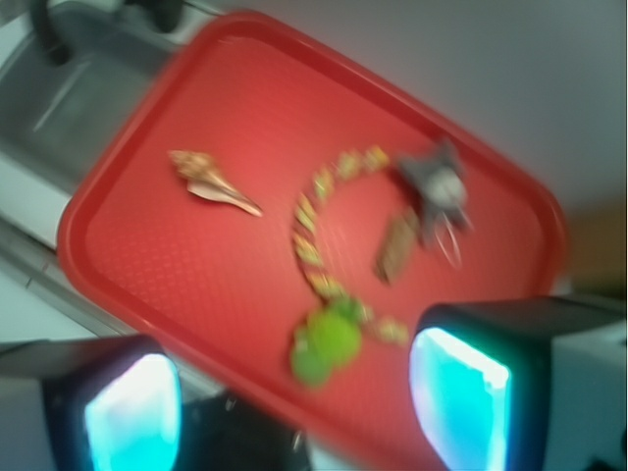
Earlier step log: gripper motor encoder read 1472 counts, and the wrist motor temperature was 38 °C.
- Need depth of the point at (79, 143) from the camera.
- Depth: 27.2 centimeters.
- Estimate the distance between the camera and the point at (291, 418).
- The depth is 24.7 centimeters.
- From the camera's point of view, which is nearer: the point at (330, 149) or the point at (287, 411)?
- Pretty sure it's the point at (287, 411).
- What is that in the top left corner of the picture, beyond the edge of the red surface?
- It looks like a grey sink basin.
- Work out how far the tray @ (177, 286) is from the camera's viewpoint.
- Roughly 26.1 centimeters from the viewpoint.
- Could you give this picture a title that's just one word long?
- Trinkets
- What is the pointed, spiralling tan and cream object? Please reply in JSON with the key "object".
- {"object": "seashell"}
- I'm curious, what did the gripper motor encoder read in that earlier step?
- The gripper motor encoder read 1472 counts.
